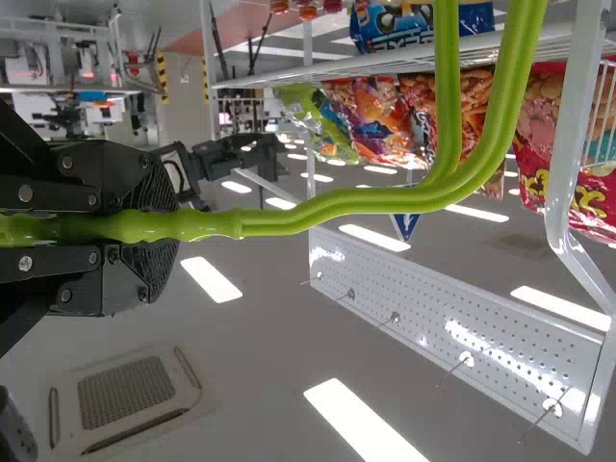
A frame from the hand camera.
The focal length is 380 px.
What's the camera's distance to the surface at (83,145)? (in centimeters) Just the number.
Answer:
11.9
Say whether the surface at (580,300) sits closer to the lens than the surface at (455,155) does. Answer yes or no.
Answer:
no
Camera-to-surface at (300,217) range? (in centimeters) Just the number.
Answer:
14.6
Straight-line distance, the surface at (455,155) to the surface at (83,145)? (in centimeters) Just the number.
Answer:
12.9
